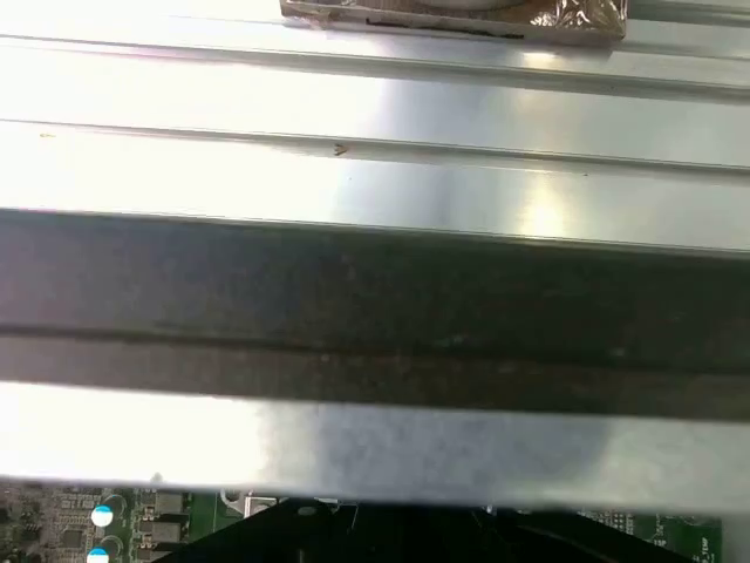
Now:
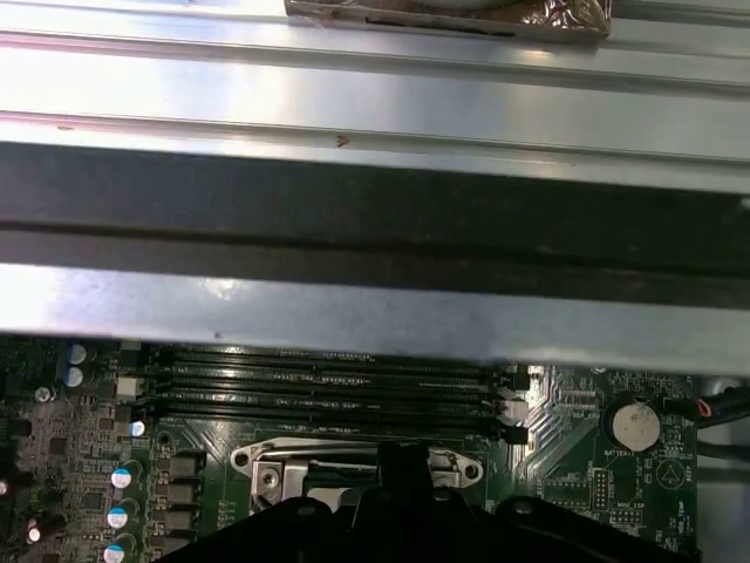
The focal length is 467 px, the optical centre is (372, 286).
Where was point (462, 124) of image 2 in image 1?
[469, 132]
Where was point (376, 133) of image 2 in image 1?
[378, 141]
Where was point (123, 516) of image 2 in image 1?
[104, 557]
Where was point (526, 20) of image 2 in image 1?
[537, 21]
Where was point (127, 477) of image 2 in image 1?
[109, 515]
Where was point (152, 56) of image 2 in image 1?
[140, 59]
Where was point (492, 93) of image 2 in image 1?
[501, 98]
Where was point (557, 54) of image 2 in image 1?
[569, 57]
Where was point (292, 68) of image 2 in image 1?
[288, 72]
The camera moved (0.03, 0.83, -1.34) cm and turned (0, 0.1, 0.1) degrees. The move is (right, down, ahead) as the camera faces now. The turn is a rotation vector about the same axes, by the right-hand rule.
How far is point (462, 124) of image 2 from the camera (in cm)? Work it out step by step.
Same point in image 1: (469, 132)
Lens distortion: small
Corrected for the turn = (469, 132) rotated by (0, -0.1, -0.1) degrees = (468, 132)
Disparity in y = 132 - 124 = 8 px, too small to triangulate
Depth by eye ≈ 23.0 cm
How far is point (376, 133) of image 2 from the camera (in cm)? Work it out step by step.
Same point in image 1: (378, 141)
Lens distortion: small
Corrected for the turn = (378, 141) rotated by (0, -0.1, -0.1) degrees = (377, 141)
Disparity in y = 141 - 133 = 8 px, too small to triangulate
Depth by eye ≈ 23.0 cm
